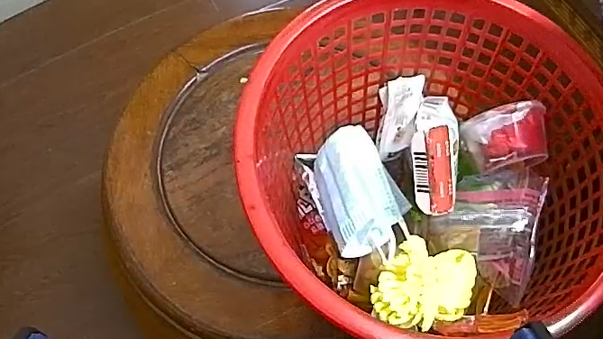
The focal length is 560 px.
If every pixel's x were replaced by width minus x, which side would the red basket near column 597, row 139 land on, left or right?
left

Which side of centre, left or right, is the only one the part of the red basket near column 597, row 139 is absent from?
left

